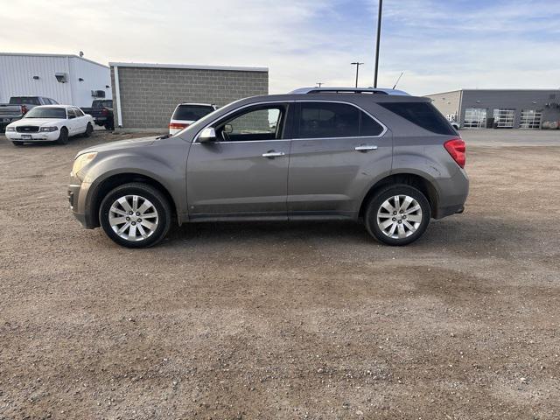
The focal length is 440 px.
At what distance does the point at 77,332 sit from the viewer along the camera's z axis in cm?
335

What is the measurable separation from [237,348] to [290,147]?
2777 millimetres

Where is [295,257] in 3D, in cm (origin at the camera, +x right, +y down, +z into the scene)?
(18, 56, 509)

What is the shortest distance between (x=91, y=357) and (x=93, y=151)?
2.99 metres

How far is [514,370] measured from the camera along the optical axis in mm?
2922

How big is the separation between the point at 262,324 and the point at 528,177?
1052cm

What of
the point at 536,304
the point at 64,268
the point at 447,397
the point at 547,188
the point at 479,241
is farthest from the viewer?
the point at 547,188

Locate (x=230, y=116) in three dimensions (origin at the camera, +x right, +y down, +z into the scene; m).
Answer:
(-0.60, -1.12, 5.27)

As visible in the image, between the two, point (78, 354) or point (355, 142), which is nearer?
point (78, 354)

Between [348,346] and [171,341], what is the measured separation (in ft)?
4.30

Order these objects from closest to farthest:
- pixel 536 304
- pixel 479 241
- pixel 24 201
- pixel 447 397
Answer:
pixel 447 397 → pixel 536 304 → pixel 479 241 → pixel 24 201

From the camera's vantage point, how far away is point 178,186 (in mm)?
5156

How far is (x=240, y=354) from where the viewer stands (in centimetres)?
308

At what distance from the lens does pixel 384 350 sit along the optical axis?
124 inches

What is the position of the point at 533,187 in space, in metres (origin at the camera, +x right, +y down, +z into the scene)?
(5.70, -0.50, 9.82)

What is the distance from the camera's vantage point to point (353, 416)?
2480mm

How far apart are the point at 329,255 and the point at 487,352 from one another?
89.2 inches

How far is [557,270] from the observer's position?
4781 mm

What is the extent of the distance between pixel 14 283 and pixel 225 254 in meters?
2.16

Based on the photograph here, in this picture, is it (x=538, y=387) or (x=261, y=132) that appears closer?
(x=538, y=387)

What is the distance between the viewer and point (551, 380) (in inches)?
111

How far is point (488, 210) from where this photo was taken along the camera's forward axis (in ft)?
24.7

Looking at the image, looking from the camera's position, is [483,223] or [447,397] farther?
[483,223]
